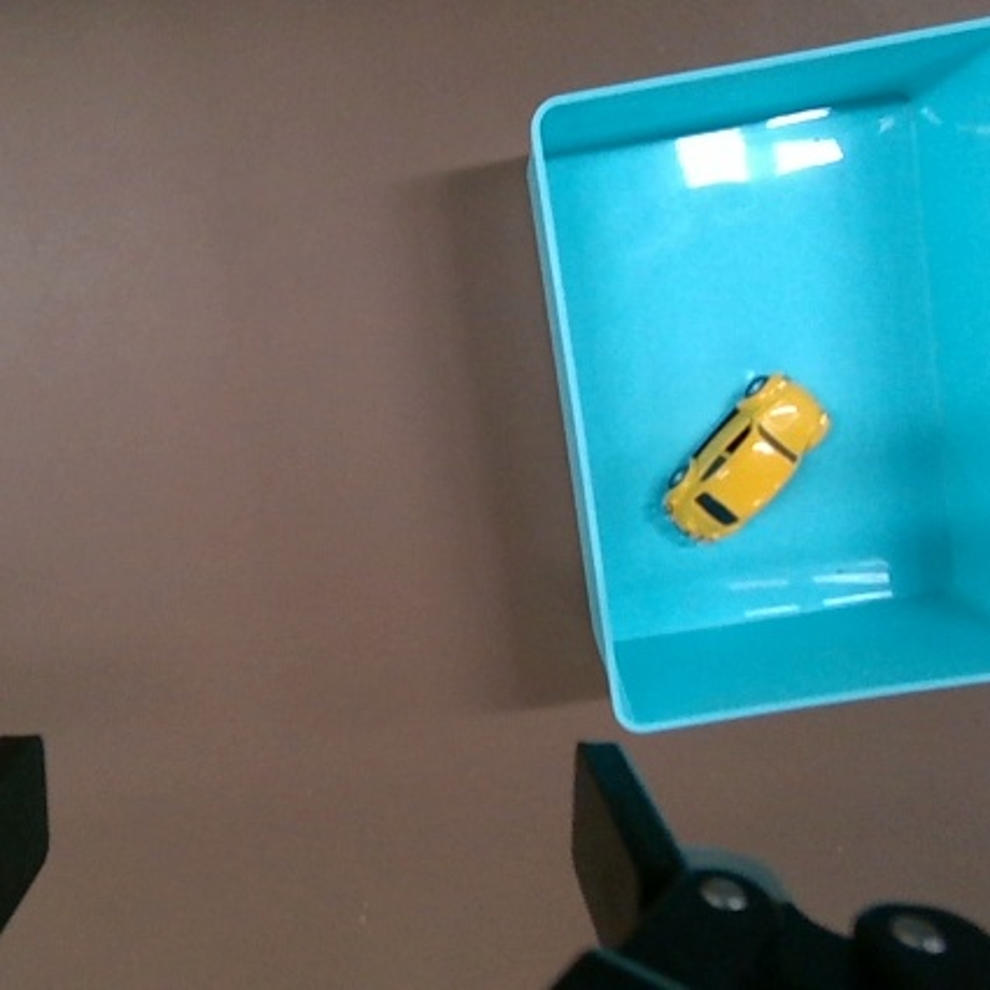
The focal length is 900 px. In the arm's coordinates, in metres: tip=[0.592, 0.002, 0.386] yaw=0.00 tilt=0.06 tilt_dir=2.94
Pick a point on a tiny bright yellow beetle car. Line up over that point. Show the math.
Tiny bright yellow beetle car: at (779, 420)
Going straight down, the gripper lands at: (390, 465)
Gap right in the picture ≈ 0.221 m
Gap up in the picture ≈ 0.028 m
Picture right, in the arm's axes = (cos(yaw), sin(yaw)) = (cos(0.00), sin(0.00)) = (1.000, 0.000)
Picture up, in the arm's axes = (-sin(yaw), cos(yaw)) = (0.000, 1.000)
Move = gap right × picture right + gap up × picture up = 0.221 × (1.000, 0.000) + 0.028 × (0.000, 1.000) = (0.221, 0.028) m
Target = tip + move = (0.592, 0.002) + (0.221, 0.028) = (0.813, 0.030) m
Distance to move = √(0.221² + 0.028²) = 0.223 m
Lined up before moving (within 0.02 m)? 0.223 ≥ 0.02, so no
